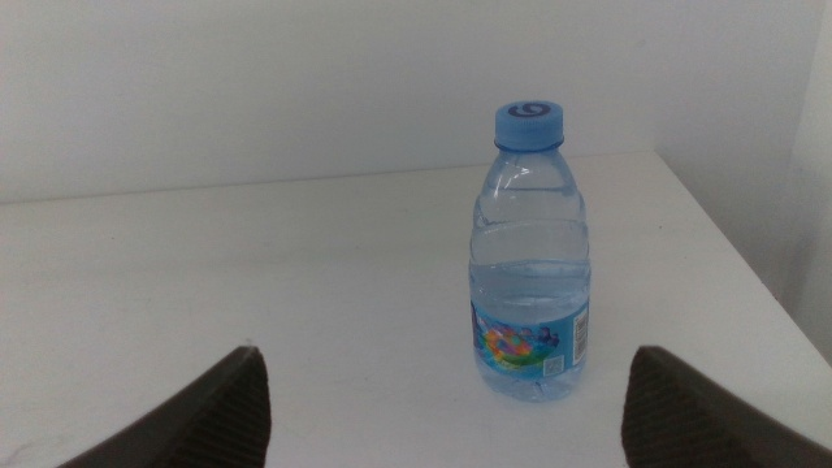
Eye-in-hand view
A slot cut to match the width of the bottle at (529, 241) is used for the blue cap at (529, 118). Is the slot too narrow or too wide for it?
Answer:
Too wide
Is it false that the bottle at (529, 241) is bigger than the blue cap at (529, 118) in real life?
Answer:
No
